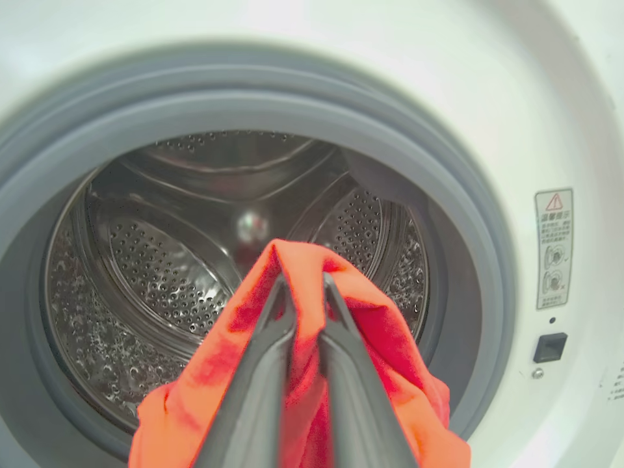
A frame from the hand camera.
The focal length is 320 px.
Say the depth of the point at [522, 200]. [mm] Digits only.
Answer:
145
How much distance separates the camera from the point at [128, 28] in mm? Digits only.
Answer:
99
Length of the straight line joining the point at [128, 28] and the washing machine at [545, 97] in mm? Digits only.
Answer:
160
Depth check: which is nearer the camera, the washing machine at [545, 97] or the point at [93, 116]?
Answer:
point at [93, 116]
